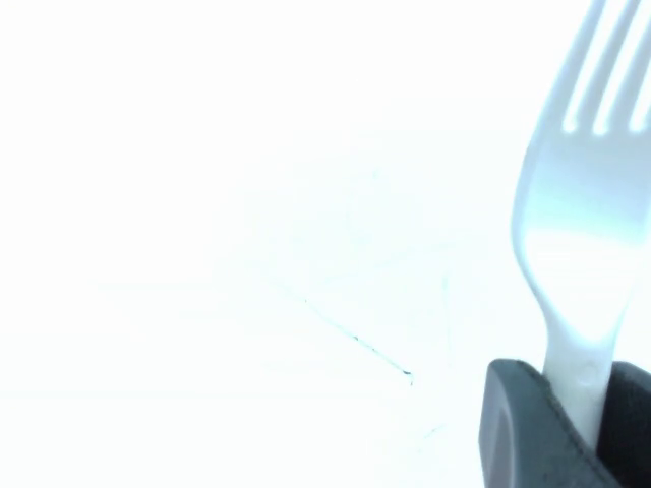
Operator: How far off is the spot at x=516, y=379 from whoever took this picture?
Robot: 100 mm
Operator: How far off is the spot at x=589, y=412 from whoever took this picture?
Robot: 110 mm
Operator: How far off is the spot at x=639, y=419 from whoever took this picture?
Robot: 96 mm
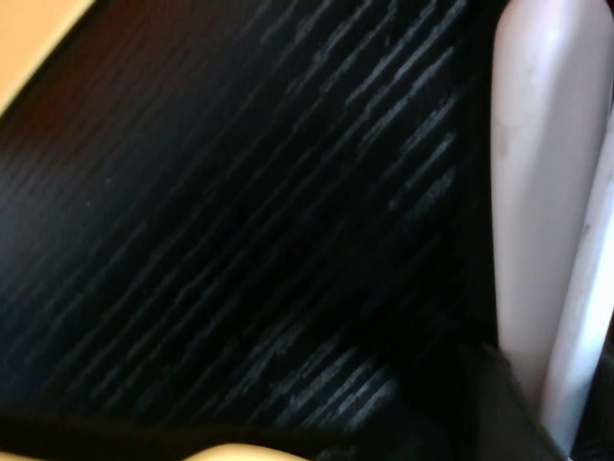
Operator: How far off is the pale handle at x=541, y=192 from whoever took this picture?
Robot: 110 mm
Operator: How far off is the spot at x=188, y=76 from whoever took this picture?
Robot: 110 mm
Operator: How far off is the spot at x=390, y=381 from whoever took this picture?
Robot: 120 mm
